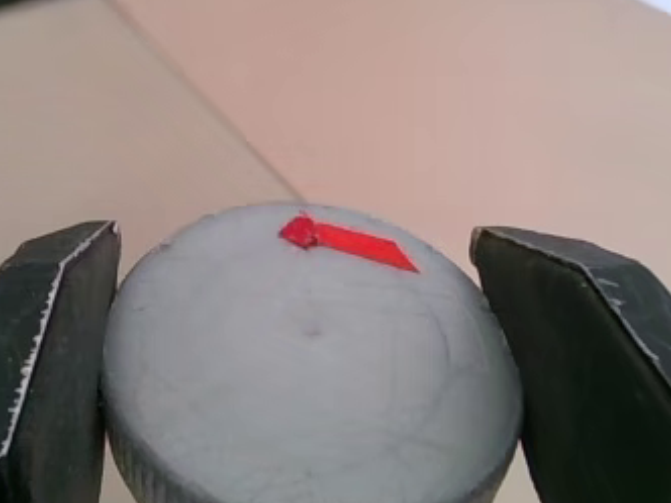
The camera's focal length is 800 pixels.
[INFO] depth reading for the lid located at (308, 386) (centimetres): 8.4
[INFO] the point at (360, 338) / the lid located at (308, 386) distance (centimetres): 0.9
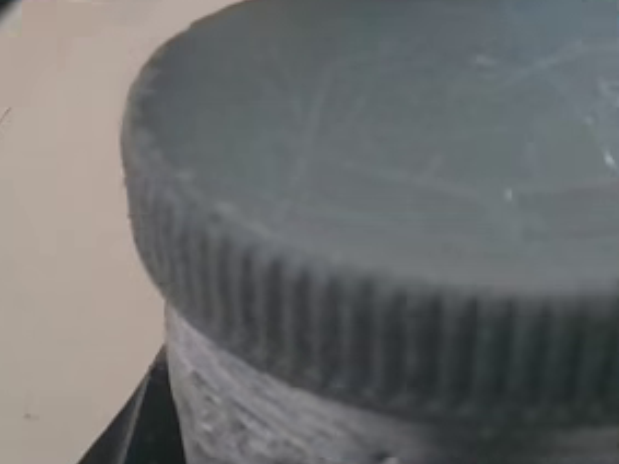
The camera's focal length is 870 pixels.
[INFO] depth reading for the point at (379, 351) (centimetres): 5.0
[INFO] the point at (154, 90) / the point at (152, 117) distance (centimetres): 0.3
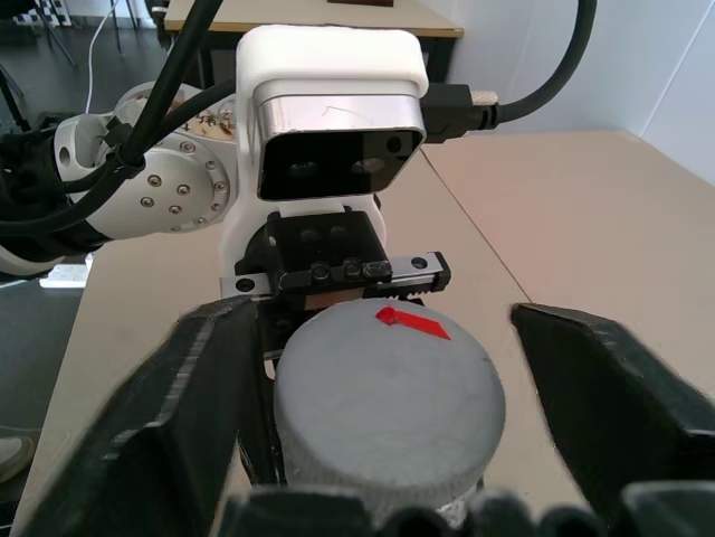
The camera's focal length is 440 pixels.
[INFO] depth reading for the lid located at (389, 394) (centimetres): 8.7
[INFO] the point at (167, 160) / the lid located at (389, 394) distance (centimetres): 14.8
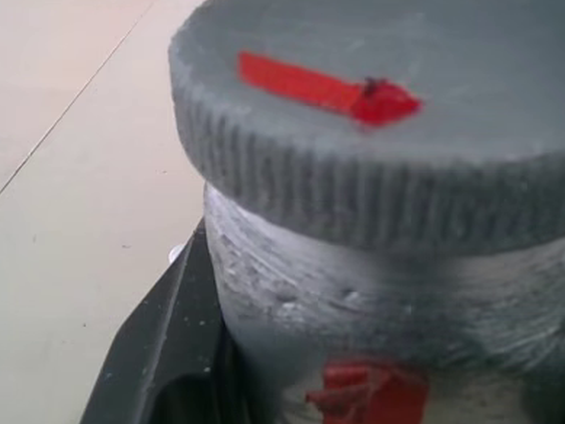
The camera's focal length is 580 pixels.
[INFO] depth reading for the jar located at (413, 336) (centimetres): 5.4
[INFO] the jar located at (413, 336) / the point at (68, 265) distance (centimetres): 26.5
